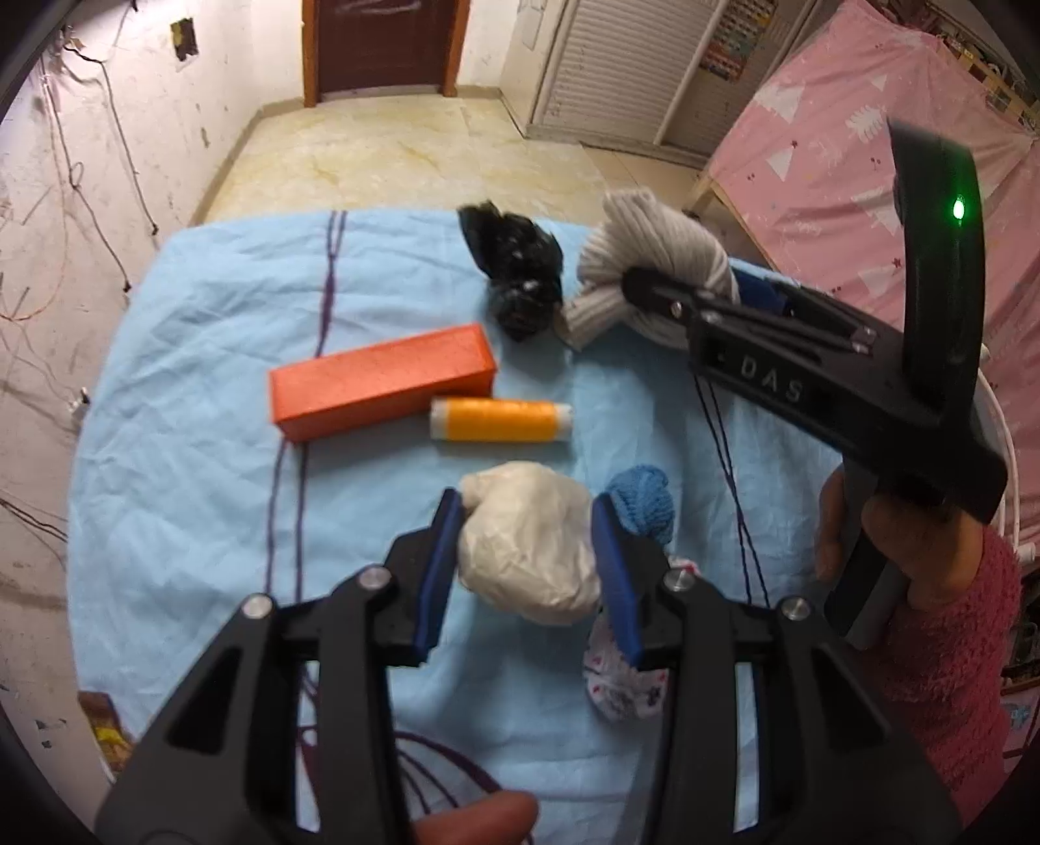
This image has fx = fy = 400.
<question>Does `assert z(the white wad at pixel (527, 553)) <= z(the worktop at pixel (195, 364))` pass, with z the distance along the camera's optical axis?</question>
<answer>yes</answer>
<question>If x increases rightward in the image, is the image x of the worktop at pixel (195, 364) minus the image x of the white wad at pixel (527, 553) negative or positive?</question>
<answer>negative</answer>
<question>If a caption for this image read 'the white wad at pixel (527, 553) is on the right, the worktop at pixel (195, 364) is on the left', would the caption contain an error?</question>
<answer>no</answer>
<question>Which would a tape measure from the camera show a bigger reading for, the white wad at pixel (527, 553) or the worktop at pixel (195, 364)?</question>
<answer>the worktop</answer>
